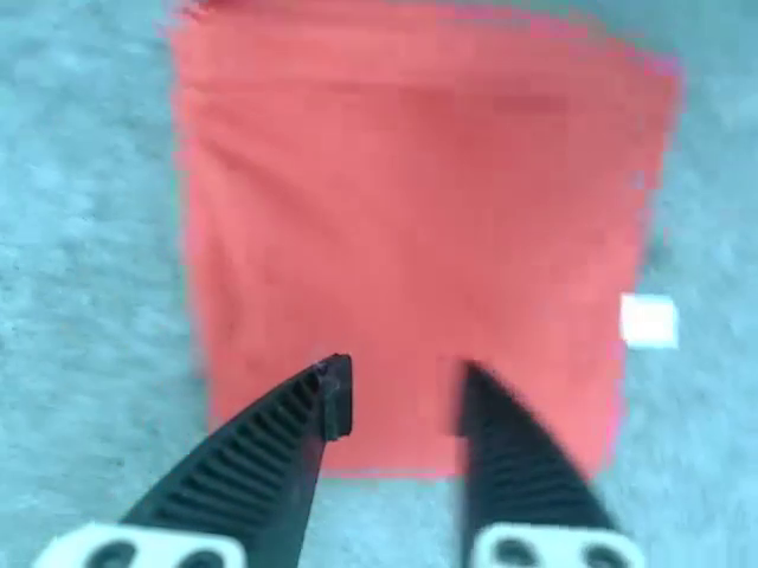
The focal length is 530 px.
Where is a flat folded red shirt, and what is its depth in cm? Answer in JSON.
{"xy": [403, 201], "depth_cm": 18.9}
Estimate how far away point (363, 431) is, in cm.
22.0
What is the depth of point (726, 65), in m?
0.187
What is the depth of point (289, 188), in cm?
18.5
